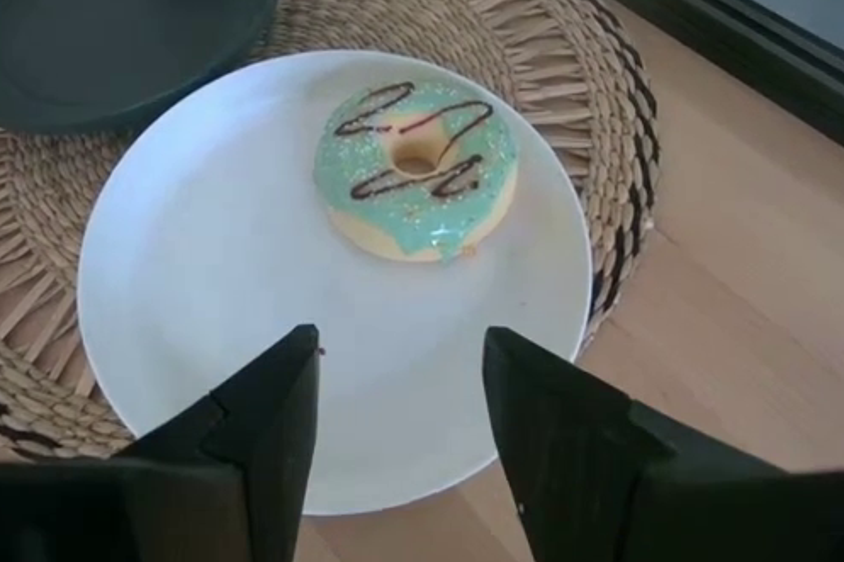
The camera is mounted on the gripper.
> Locate the white plate at column 202, row 270 first; is the green iced donut at column 416, row 165 on its left or right side in the image?
right
> Someone wants to drag the green iced donut at column 416, row 165 to the black plate at column 67, row 41. Do they drag it right or left in the picture?
left
> Based on this camera view, which vertical direction (down or up) increases the gripper's clearance from the black plate at column 67, row 41?
down
